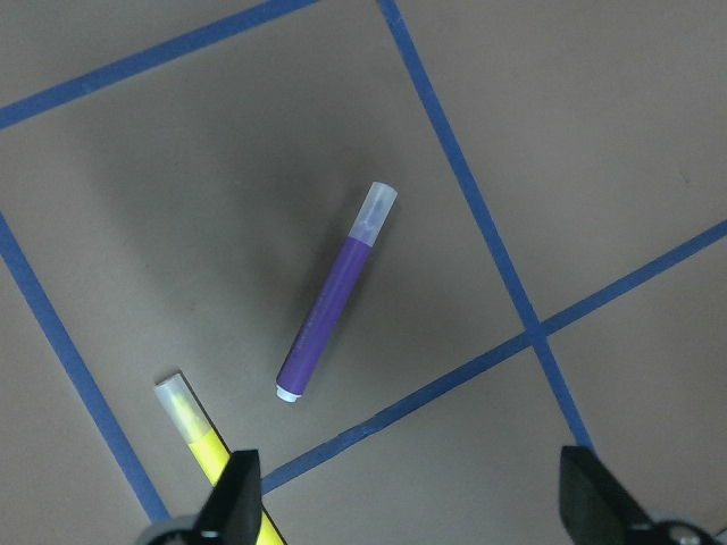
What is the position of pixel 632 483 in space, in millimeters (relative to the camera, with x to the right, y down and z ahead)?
(173, 136, 343)

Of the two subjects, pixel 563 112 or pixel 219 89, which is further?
pixel 563 112

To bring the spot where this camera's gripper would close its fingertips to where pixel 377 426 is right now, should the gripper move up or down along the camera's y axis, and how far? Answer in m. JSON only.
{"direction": "down", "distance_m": 0.032}

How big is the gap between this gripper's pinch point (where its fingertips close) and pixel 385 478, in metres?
0.16

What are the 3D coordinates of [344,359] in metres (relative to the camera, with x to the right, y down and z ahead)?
(-0.013, 0.049, 0.306)

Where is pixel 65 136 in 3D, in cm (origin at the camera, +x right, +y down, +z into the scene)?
(-15.7, -7.2, 27.4)

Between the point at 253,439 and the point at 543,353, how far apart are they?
182 millimetres

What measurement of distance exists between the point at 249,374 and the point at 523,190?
0.643 feet

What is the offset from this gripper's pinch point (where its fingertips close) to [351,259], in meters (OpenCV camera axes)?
(-0.021, -0.066, 0.137)

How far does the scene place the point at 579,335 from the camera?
1.093 ft

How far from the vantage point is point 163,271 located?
28.5 centimetres

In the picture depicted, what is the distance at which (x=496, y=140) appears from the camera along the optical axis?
319mm

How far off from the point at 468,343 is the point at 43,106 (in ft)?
0.88

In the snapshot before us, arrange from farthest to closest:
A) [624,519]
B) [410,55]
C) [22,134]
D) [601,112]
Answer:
[601,112], [410,55], [22,134], [624,519]

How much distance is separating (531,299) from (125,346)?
0.775ft

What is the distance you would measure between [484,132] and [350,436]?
197 mm

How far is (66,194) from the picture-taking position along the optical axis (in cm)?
27.5

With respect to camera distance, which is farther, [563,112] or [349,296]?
[563,112]

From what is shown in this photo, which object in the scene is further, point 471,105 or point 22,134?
point 471,105

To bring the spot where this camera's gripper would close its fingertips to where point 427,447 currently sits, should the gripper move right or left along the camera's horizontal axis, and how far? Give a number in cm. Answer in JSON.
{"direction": "right", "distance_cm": 2.4}

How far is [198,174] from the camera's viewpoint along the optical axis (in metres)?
0.29

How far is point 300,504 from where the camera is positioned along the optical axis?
11.91 inches

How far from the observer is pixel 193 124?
0.29m

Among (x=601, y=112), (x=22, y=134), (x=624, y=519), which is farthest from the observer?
(x=601, y=112)

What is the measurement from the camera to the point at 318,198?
0.30 meters

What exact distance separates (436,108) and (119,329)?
0.713 feet

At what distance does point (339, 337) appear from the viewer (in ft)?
1.00
